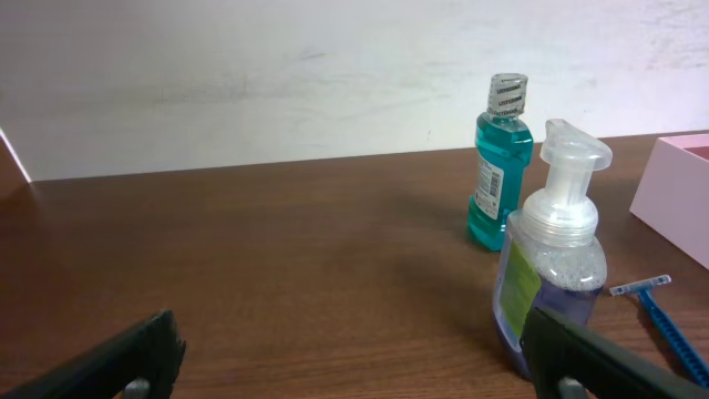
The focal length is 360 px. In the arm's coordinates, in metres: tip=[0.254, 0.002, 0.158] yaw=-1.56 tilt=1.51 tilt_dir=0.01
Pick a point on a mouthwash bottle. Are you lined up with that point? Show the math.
Mouthwash bottle: pixel (503, 136)
Where the gripper would land if lowered vertically: below the image
Offset right in the image ≈ 0.135 m
Offset up in the image ≈ 0.252 m
Image right, in the arm's axes = (cos(yaw), sin(yaw)) = (cos(-1.56), sin(-1.56)) = (0.011, -1.000)
Image up, in the arm's axes = (-sin(yaw), cos(yaw)) = (1.000, 0.011)
Move = offset right * image right + offset up * image up = 0.135 * (0.011, -1.000) + 0.252 * (1.000, 0.011) = (0.253, -0.132) m
Target = tip + move = (0.254, 0.002) + (0.253, -0.132) = (0.507, -0.130) m
Length of the move = sqrt(0.253^2 + (-0.132)^2) = 0.285 m
Lined up (within 0.02 m)? 0.285 >= 0.02, so no
